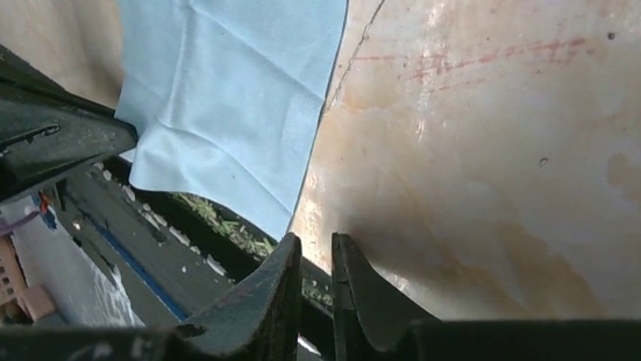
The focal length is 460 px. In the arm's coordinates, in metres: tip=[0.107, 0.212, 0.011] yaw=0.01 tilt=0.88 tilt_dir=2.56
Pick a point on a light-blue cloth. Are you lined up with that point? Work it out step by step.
Light-blue cloth: at (233, 8)
Spot straight below the gripper: (333, 232)
Gap right in the image ≈ -0.044 m
Gap up in the image ≈ 0.068 m
Image right, in the arm's axes = (cos(yaw), sin(yaw)) = (cos(0.01), sin(0.01)) = (1.000, 0.010)
Image up, in the arm's axes = (-sin(yaw), cos(yaw)) = (-0.010, 1.000)
Move = gap right × image right + gap up × image up = -0.044 × (1.000, 0.010) + 0.068 × (-0.010, 1.000) = (-0.045, 0.068) m
Target = tip + move = (0.107, 0.212) + (-0.045, 0.068) = (0.062, 0.280) m
Distance to move = √((-0.045)² + 0.068²) = 0.082 m
Lined up (within 0.02 m)? 0.082 ≥ 0.02, so no
